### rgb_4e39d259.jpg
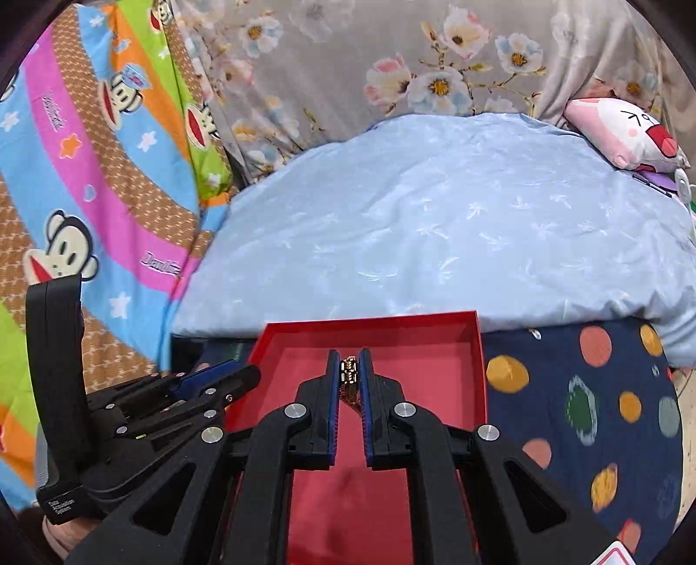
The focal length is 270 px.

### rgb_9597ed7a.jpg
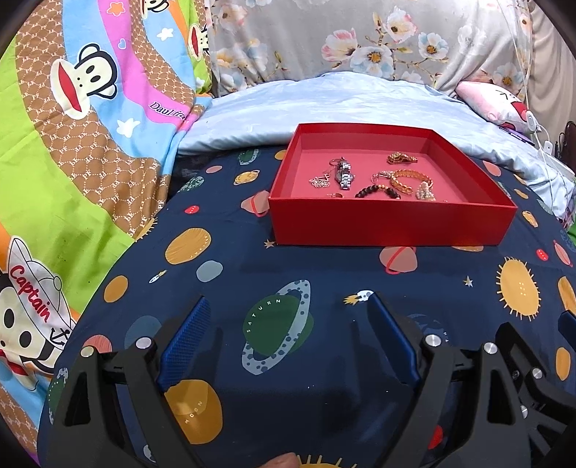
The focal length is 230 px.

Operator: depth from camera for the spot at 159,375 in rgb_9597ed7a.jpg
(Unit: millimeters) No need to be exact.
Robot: ~55 mm
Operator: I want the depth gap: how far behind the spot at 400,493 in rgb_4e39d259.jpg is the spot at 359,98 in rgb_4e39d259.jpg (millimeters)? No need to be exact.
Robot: ~574 mm
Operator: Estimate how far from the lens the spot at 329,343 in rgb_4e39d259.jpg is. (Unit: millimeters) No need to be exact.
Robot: ~307 mm
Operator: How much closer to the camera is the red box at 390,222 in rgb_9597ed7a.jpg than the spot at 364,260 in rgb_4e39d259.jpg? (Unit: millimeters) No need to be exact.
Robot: 203 mm
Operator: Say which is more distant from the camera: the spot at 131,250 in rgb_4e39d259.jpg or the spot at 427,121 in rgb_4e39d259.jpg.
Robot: The spot at 427,121 in rgb_4e39d259.jpg
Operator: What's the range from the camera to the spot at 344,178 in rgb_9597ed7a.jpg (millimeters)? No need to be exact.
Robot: ~266 mm
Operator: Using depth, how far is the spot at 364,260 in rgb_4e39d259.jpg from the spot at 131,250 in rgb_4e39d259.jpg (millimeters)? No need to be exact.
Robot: ~519 mm
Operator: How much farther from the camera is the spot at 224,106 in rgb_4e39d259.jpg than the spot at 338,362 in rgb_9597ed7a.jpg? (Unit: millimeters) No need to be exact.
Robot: 657 mm
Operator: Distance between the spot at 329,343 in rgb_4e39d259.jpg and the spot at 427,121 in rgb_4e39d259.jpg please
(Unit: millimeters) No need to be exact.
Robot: ~807 mm
